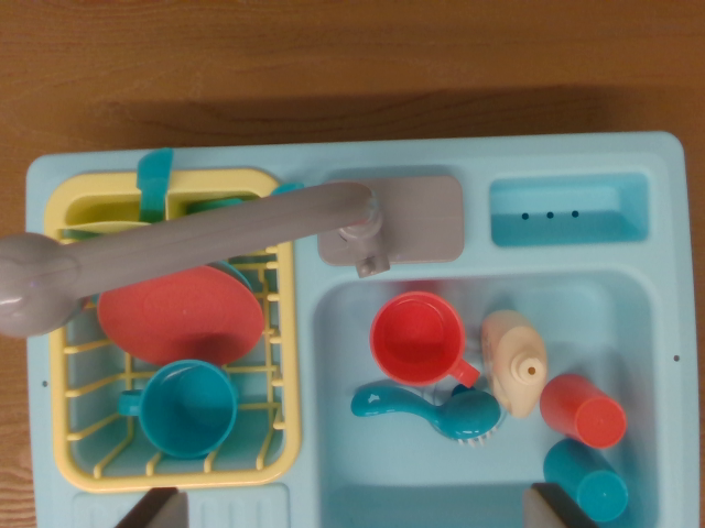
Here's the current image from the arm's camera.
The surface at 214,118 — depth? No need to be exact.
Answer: 50 cm
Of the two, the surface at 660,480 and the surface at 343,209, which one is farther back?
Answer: the surface at 660,480
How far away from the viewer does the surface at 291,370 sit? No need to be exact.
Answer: 39 cm
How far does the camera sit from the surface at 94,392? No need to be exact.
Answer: 42 cm
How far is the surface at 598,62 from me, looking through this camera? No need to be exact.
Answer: 50 cm
